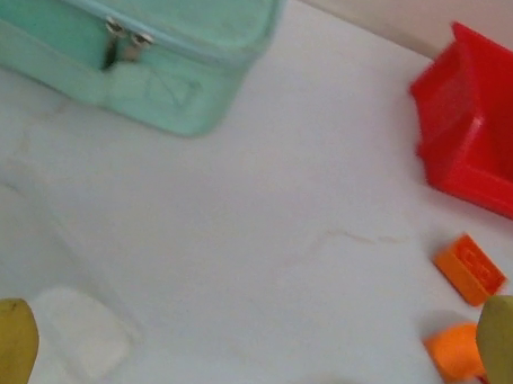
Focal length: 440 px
If only the left half of the picture were kept, would the orange brick near column 477, row 279 be cropped out? -> yes
Which way, right or left, would I slide the gripper in a photo edit to move it away from the orange brick near column 477, row 279? -> left
